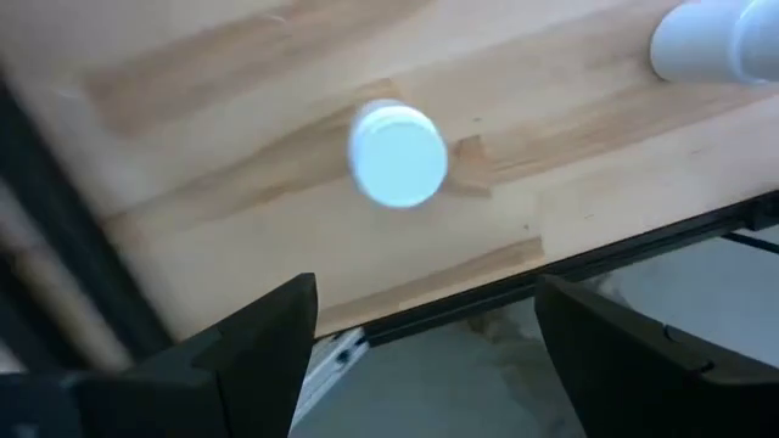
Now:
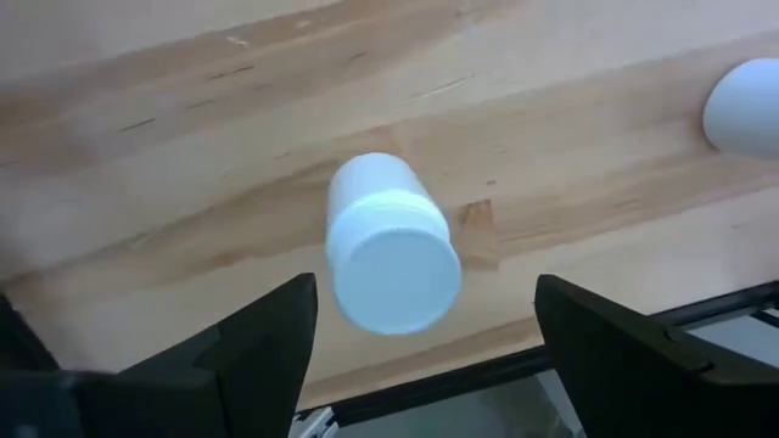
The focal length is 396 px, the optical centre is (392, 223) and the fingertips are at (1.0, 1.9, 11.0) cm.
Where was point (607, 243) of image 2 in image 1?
[584, 170]
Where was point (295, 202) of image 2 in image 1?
[323, 143]
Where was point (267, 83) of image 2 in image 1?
[299, 47]
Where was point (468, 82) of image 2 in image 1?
[449, 37]
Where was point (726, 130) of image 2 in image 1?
[671, 64]
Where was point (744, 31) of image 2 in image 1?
out of view
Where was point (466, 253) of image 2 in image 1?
[463, 182]
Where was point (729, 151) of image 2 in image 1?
[677, 82]
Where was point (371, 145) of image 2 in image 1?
[379, 93]
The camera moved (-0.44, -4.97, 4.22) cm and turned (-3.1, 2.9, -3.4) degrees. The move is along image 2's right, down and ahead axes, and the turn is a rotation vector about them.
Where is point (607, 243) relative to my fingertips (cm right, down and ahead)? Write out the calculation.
Same point in image 1: (584, 170)
Lens distortion: small
Without the rotation = (584, 170) rotated by (3.1, -2.9, 3.4) degrees = (565, 160)
Disparity in y = 160 − 243 = -83 px
Pixels from centre = 160 − 223 = -63 px
Depth = (focal length × move down − pixels from centre × move ahead) / disparity = (396 × (-4.97) − (-63) × 4.22) / (-83) = (-1968.12 − (-265.86)) / (-83) = -1702.26 / (-83) = 20.5 cm
Right of the camera ≈ 11.3 cm
Down from the camera ≈ 1.1 cm
From the fingertips = (right, down, depth) − fingertips = (11.3, 1.1, 20.5) − (1.0, 1.9, 11.0) = (10.3, -0.8, 9.5) cm
Between the fingers? no
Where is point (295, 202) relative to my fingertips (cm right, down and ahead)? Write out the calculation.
Same point in image 1: (323, 143)
Lens distortion: small
Without the rotation = (323, 143) rotated by (3.1, -2.9, 3.4) degrees = (307, 115)
Disparity in y = 115 − 202 = -87 px
Pixels from centre = 115 − 223 = -108 px
Depth = (focal length × move down − pixels from centre × move ahead) / disparity = (396 × (-4.97) − (-108) × 4.22) / (-87) = (-1968.12 − (-455.76)) / (-87) = -1512.36 / (-87) = 17.4 cm
Right of the camera = (x − centre x) × depth / focal length = (295 − 392) × 17.4 / 396 = -4.3 cm
Down from the camera = (y − centre y) × depth / focal length = (202 − 223) × 17.4 / 396 = -0.9 cm
From the fingertips = (right, down, depth) − fingertips = (-4.3, -0.9, 17.4) − (1.0, 1.9, 11.0) = (-5.3, -2.8, 6.4) cm
Between the fingers? no
